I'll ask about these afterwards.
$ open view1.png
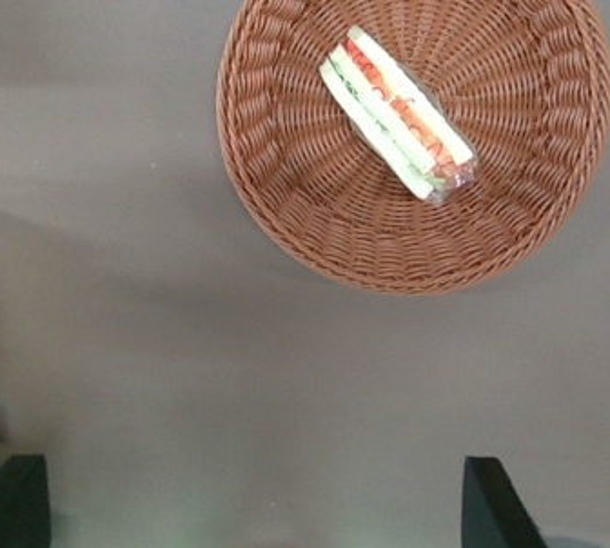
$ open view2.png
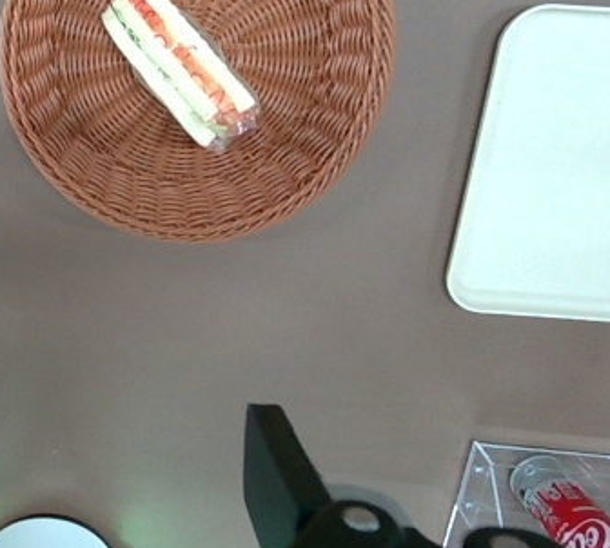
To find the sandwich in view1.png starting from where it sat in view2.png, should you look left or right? right
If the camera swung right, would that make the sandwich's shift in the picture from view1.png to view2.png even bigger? yes
